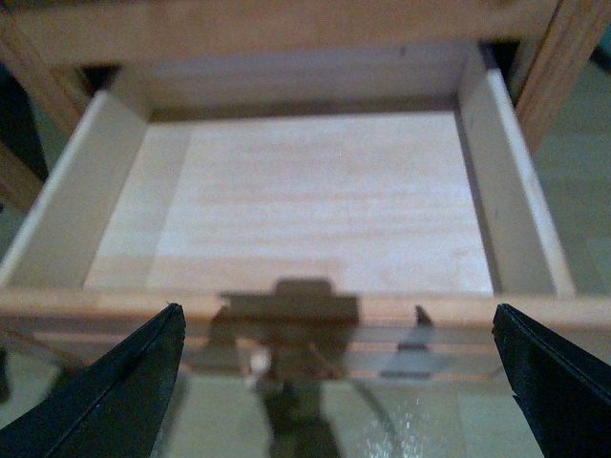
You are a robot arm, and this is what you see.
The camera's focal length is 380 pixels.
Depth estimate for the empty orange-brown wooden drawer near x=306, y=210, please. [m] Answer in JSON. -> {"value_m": 0.345}
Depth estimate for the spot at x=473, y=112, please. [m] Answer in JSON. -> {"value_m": 0.346}
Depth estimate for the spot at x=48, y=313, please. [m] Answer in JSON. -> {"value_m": 0.204}
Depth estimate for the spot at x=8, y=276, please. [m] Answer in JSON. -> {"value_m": 0.249}
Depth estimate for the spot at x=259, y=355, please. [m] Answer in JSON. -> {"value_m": 0.236}
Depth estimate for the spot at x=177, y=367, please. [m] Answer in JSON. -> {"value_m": 0.096}
